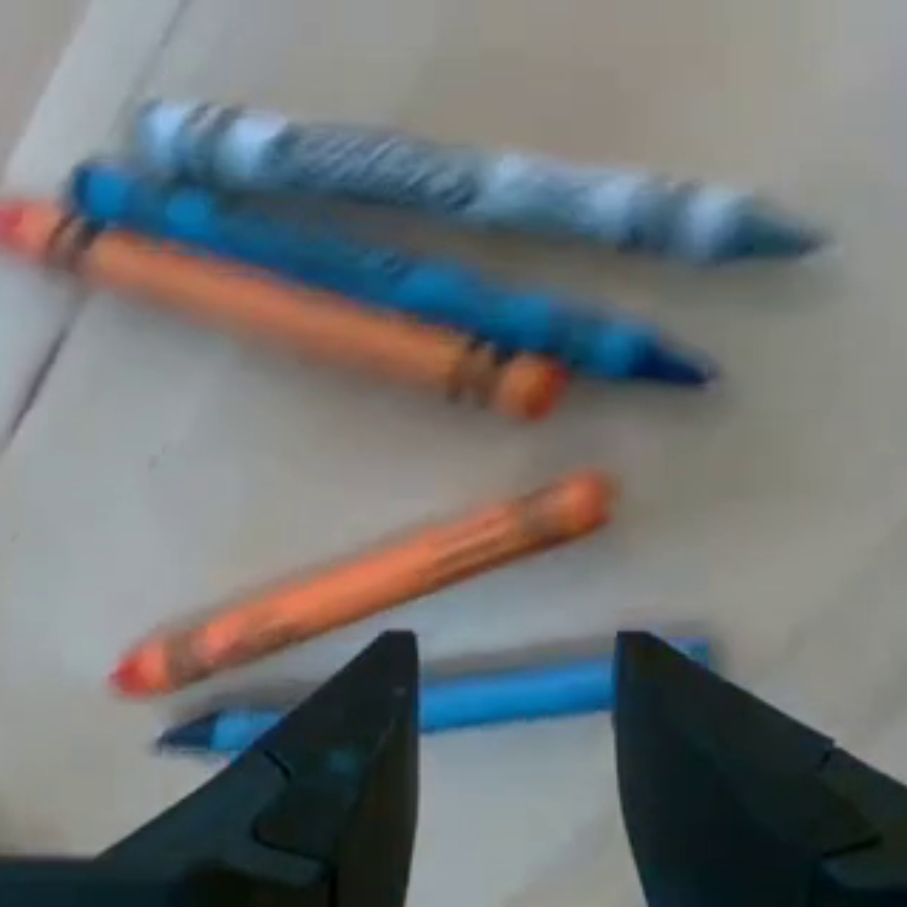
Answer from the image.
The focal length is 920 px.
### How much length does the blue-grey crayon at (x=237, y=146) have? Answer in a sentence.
I'd say 92 mm.

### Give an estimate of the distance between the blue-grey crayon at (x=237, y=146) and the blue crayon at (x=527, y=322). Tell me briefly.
Just about 45 mm.

